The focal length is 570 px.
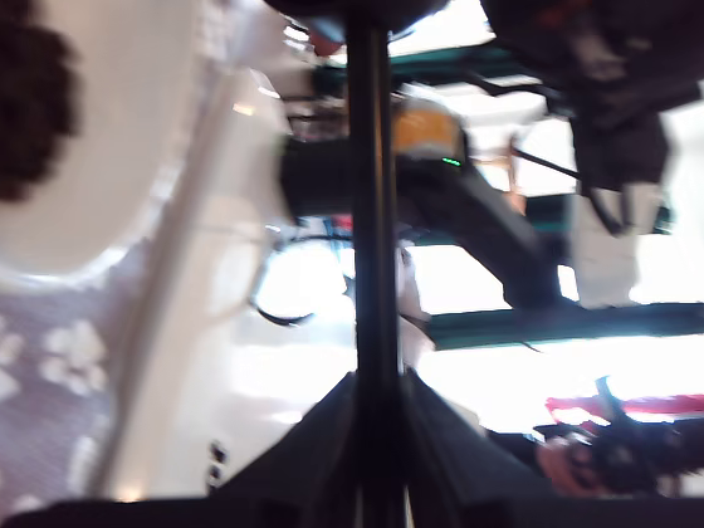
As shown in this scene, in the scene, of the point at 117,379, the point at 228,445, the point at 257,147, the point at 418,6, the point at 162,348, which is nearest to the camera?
the point at 418,6

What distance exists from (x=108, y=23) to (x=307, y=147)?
27.8 centimetres

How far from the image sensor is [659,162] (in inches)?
13.93

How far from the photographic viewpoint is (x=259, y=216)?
39.5 cm

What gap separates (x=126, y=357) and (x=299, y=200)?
0.212 m

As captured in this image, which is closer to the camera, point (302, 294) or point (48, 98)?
point (48, 98)

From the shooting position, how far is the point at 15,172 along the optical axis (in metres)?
0.135

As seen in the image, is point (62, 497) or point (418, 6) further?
point (62, 497)

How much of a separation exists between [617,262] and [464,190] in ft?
0.549

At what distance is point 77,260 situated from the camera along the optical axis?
5.43 inches

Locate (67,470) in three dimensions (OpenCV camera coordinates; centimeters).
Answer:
(-9.9, 7.2, 20.0)

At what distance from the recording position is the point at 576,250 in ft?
1.527

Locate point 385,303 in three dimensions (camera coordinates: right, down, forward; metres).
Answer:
(0.007, 0.008, 0.112)

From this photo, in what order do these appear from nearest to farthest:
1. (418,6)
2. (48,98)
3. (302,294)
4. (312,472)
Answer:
1. (312,472)
2. (418,6)
3. (48,98)
4. (302,294)

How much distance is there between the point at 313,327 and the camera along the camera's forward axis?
491 mm

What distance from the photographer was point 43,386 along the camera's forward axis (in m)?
0.194

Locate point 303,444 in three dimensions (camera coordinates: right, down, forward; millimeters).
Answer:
(-8, 30, 95)

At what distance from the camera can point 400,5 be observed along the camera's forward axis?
0.366 ft

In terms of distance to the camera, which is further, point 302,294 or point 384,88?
point 302,294

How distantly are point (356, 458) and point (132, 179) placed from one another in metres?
0.107

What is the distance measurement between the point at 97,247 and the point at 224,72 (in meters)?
0.249

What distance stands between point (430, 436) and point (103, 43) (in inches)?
5.59

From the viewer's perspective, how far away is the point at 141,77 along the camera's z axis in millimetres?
174
